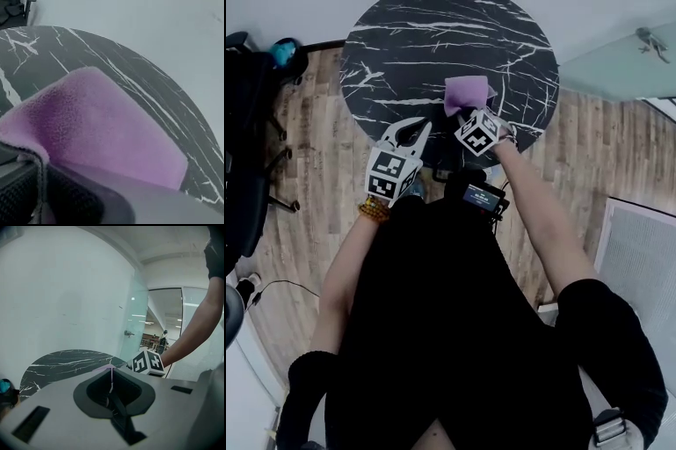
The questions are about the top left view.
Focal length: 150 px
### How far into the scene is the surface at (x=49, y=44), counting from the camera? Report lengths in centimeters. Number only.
34.8

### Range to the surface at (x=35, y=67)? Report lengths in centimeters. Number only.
26.9

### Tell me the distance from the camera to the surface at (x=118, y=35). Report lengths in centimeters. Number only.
69.1

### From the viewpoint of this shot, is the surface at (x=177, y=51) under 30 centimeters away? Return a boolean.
False

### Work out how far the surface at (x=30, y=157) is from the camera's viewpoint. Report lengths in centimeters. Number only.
8.8

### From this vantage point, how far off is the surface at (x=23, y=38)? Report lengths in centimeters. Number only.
30.9

